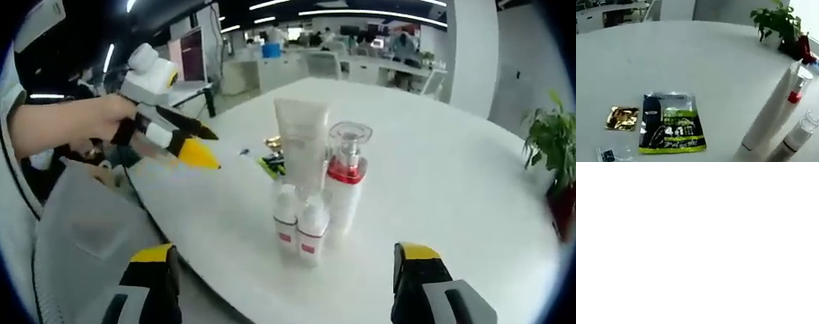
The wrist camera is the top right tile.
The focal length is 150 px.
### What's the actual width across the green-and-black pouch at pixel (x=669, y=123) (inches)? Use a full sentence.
To grasp the green-and-black pouch at pixel (x=669, y=123), the gripper must open about 4.5 inches.

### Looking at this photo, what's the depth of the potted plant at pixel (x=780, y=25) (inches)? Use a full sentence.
The camera is separated from the potted plant at pixel (x=780, y=25) by 29.0 inches.

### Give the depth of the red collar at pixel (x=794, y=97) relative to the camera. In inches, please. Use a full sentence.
In this image, the depth of the red collar at pixel (x=794, y=97) is roughly 7.9 inches.

